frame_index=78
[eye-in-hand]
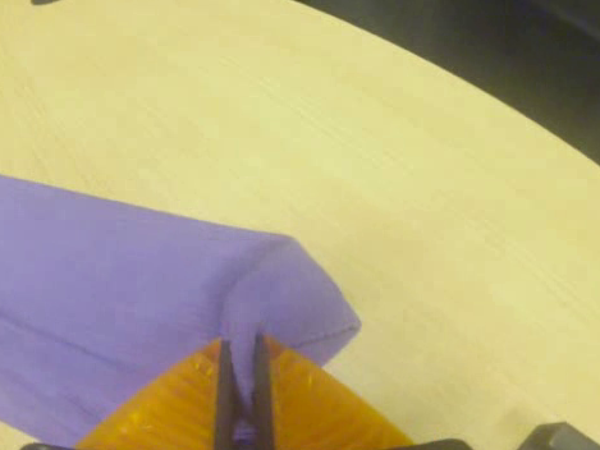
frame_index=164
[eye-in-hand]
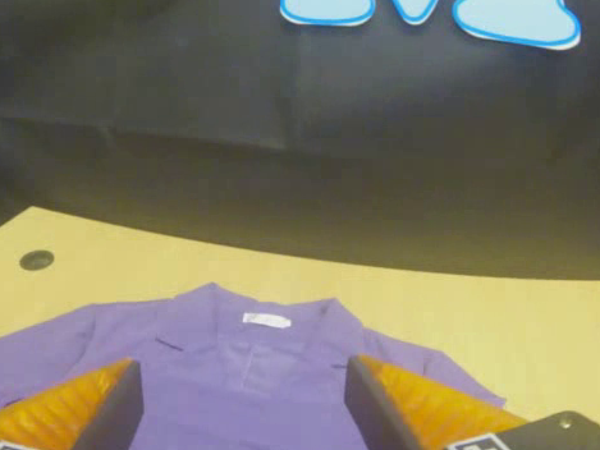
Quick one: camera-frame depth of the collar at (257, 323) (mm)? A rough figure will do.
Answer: 453 mm from the camera.
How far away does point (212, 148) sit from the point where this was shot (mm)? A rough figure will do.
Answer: 538 mm or so.
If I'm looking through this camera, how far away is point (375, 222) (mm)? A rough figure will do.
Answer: Maybe 552 mm.
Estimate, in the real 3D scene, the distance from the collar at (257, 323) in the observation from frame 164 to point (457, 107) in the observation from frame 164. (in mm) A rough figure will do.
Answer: It comes to 364 mm.
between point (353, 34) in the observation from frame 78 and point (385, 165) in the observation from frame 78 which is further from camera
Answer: Point (353, 34) in the observation from frame 78 is deeper.
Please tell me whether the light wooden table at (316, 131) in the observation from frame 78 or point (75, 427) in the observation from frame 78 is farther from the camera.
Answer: The farther one is the light wooden table at (316, 131) in the observation from frame 78.
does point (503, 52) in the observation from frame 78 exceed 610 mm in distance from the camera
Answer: no
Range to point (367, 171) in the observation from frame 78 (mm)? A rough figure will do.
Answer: Depth: 213 mm.
